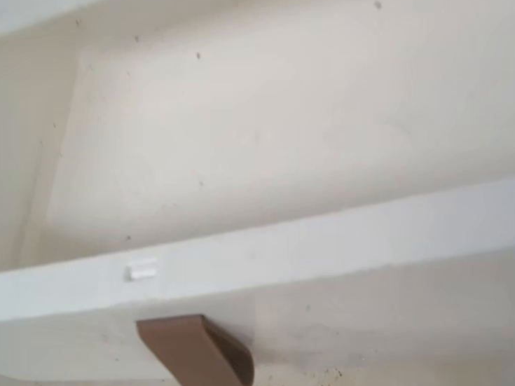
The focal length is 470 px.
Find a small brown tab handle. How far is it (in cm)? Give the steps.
Pixel: (209, 361)
Edge pixels: (156, 356), (249, 351)
Size in pixels = sqrt((249 - 156)^2 + (356 - 351)^2) = 93 px
Real size ≈ 2.8 cm
Depth = focal length * real size / size in pixels = 470 * 2.8 / 93 = 14.2 cm
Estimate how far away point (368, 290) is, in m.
0.11
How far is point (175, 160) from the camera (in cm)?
20.1
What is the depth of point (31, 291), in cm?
13.3
